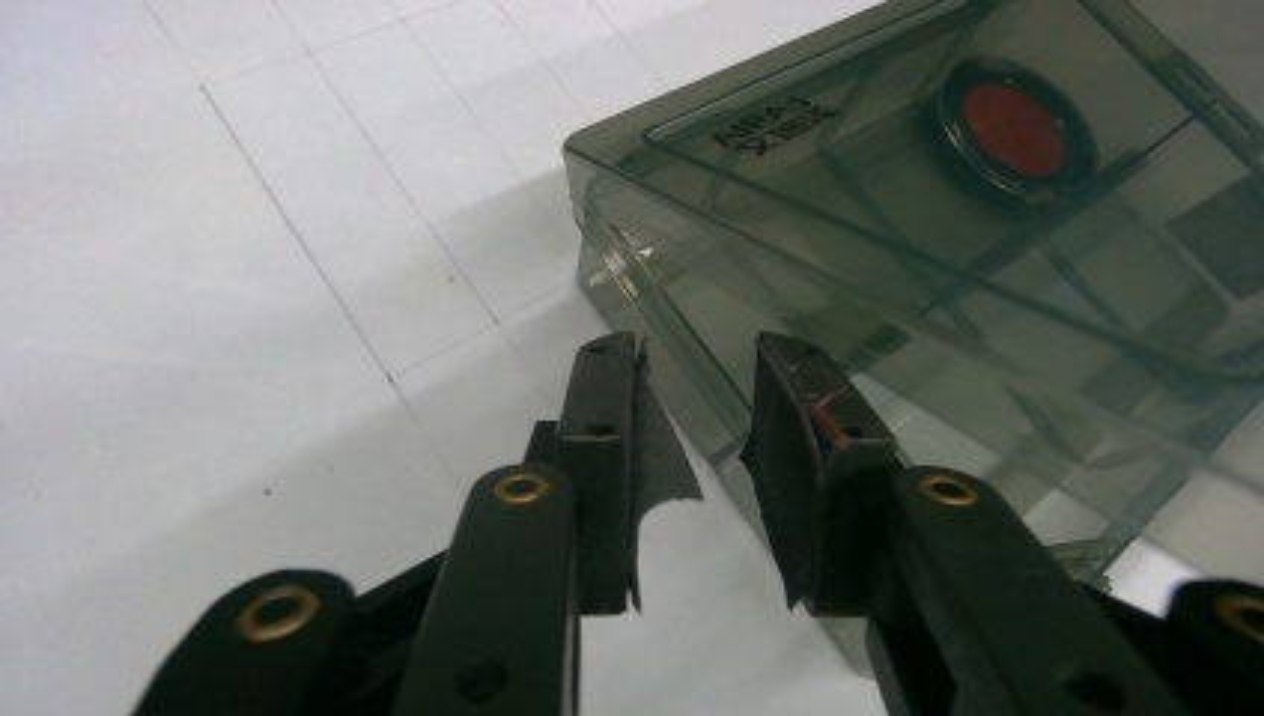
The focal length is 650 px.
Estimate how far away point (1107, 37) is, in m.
0.20
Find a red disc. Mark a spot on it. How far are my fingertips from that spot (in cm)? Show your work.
Where the fingertips would meet: at (691, 396), depth ≈ 11.2 cm
Red disc: at (1012, 123), depth ≈ 21.4 cm
Forward = object depth - fingertip depth = 21.4 - 11.2 = 10.2 cm
Right of the fingertips ≈ 11.7 cm
Down from the fingertips ≈ -8.5 cm
Distance = √(forward² + right² + down²) = √(10.2² + 11.7² + (-8.5)²) = 17.7 cm
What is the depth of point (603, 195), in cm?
12.9
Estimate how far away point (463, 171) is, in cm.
18.4
